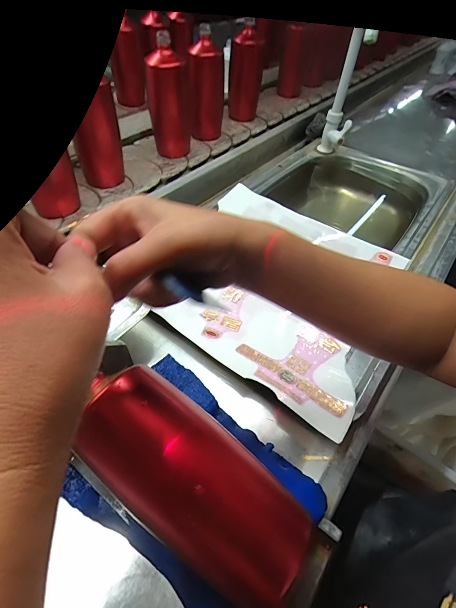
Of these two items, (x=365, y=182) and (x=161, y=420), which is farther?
(x=365, y=182)

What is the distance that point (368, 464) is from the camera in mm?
942

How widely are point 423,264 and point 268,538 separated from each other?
49.0cm

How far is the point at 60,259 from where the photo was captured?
154 mm

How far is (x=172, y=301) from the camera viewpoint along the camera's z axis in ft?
0.822

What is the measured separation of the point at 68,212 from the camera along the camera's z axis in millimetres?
570

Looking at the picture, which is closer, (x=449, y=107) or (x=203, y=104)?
(x=203, y=104)

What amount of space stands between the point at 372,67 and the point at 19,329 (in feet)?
4.222

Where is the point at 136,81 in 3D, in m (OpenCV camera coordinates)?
(-0.243, -0.592, 0.880)

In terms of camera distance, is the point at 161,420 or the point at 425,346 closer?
the point at 161,420

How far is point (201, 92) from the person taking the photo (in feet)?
2.454

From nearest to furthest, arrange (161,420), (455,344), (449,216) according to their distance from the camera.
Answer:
(161,420)
(455,344)
(449,216)

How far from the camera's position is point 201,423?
24.7cm

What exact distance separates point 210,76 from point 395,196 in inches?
19.99

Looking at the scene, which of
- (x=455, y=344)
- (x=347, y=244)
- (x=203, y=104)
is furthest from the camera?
(x=203, y=104)

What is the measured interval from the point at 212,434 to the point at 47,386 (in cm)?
15.7

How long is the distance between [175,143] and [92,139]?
193 mm

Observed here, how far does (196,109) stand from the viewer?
754 millimetres

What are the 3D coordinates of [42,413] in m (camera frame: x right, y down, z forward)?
(-0.060, 0.036, 0.108)

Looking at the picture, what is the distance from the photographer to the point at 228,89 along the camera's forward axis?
89.2 cm

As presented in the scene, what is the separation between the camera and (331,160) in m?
0.846

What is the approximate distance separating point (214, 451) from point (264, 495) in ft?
0.147

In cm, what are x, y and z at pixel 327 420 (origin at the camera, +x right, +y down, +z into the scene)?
(10.0, 11.8, 33.6)
